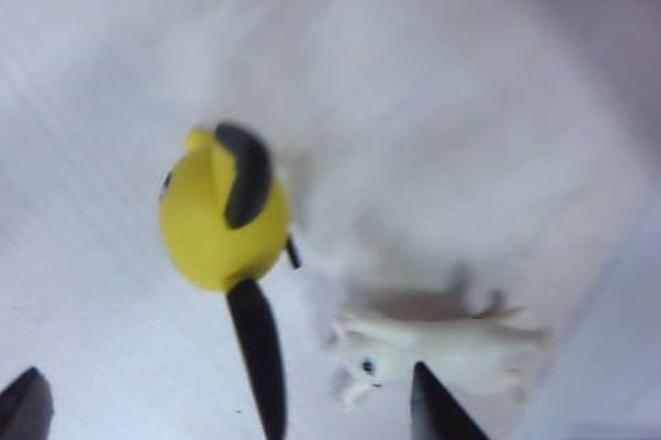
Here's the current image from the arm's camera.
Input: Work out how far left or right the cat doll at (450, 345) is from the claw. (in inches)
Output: It comes to 2.1 inches to the right.
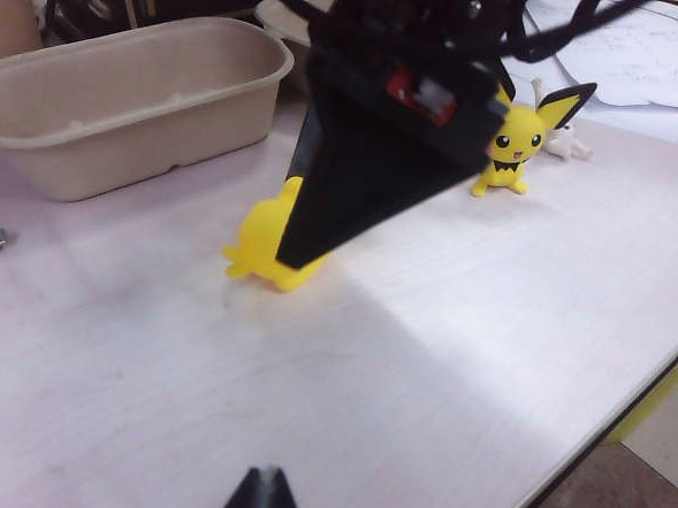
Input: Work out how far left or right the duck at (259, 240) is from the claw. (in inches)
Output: It comes to 0.7 inches to the left.
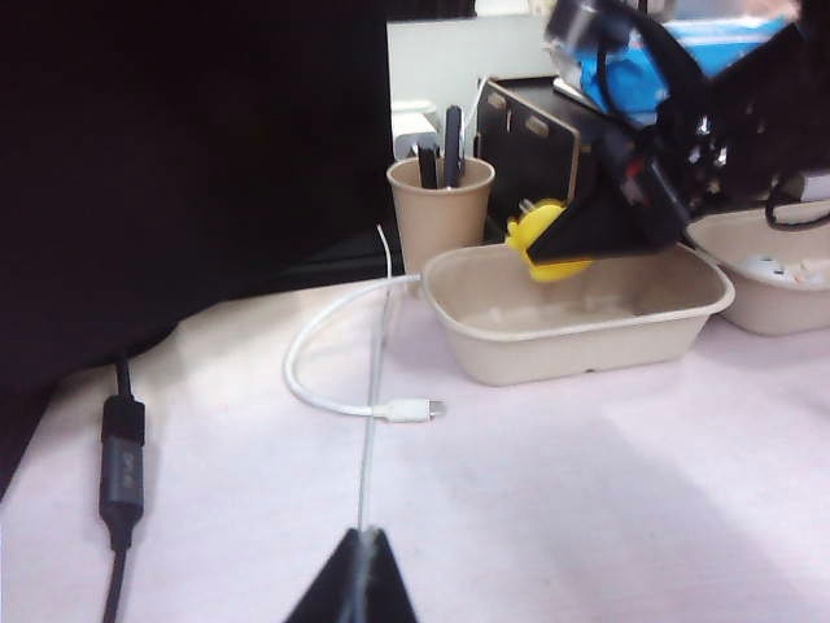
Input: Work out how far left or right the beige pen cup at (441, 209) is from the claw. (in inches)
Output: It comes to 0.7 inches to the right.
